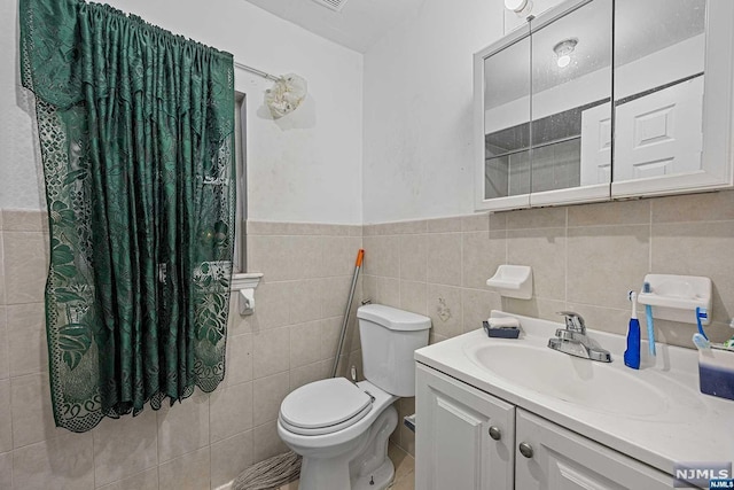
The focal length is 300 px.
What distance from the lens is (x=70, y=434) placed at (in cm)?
111

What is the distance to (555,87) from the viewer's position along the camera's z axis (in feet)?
3.35

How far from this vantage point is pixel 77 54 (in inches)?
42.0

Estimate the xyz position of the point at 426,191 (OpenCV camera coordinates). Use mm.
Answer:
(305, -279, 1541)

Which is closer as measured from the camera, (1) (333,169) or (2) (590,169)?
(2) (590,169)

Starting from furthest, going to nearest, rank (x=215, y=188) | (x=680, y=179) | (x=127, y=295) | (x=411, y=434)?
(x=411, y=434) → (x=215, y=188) → (x=127, y=295) → (x=680, y=179)

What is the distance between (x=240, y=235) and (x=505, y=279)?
127cm

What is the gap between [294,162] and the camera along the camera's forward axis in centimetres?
167

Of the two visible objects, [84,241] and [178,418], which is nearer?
[84,241]

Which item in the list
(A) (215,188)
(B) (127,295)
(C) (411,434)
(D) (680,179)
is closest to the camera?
(D) (680,179)

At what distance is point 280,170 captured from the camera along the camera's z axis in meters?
1.62

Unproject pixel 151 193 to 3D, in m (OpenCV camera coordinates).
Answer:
(-0.84, -0.20, 1.17)

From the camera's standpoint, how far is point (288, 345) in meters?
1.64

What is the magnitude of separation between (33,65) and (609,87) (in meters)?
1.86

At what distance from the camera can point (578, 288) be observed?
1.01 meters

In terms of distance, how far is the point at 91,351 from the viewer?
3.61ft

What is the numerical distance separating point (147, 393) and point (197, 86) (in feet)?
4.17

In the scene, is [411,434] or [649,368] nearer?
[649,368]

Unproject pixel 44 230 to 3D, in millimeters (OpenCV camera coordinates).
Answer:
(-1168, -54, 1078)

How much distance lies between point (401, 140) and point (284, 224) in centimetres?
80

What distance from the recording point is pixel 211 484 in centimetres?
142

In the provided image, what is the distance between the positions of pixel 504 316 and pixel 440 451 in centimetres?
55

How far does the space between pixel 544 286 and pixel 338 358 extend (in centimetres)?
121
